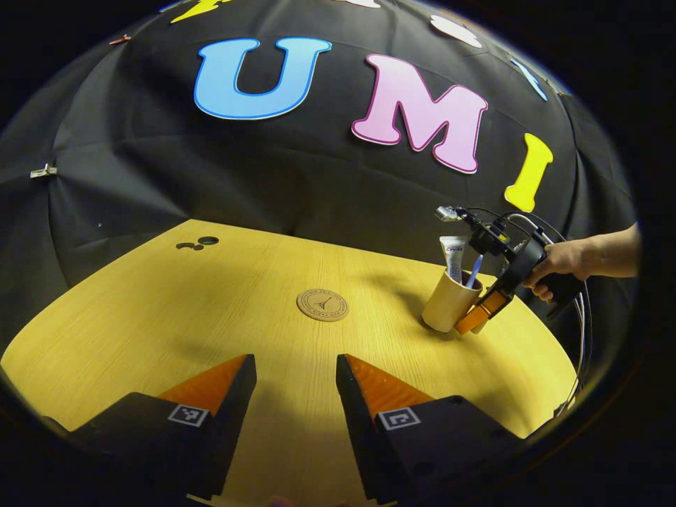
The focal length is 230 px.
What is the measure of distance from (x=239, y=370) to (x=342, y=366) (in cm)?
6.8

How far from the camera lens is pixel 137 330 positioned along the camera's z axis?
0.617 feet

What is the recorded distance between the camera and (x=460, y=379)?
259 mm

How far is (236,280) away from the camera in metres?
0.375

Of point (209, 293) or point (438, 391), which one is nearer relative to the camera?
point (438, 391)

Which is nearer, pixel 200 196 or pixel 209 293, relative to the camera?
pixel 209 293

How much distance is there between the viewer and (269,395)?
18.9 cm

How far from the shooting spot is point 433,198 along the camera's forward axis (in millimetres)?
556

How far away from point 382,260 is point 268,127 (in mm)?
490

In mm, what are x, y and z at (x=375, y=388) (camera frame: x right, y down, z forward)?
(25, 86, 106)

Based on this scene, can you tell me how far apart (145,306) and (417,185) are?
2.096ft

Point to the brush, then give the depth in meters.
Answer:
(474, 271), 0.336 meters

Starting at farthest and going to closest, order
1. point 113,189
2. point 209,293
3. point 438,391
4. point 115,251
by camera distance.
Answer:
point 115,251 → point 113,189 → point 209,293 → point 438,391

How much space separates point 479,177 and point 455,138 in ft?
0.467

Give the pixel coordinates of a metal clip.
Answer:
(42, 172)

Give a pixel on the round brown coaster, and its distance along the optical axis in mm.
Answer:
(322, 305), 372 mm

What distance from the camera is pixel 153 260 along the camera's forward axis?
34.3 cm

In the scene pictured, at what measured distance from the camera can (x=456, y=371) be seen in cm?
27.5

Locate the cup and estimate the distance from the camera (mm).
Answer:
(446,303), 344 mm

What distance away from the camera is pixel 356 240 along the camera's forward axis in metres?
0.642

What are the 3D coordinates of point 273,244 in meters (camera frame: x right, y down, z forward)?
(-0.167, -0.026, 0.567)

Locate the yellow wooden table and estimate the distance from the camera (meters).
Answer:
[167,332], 0.212 meters
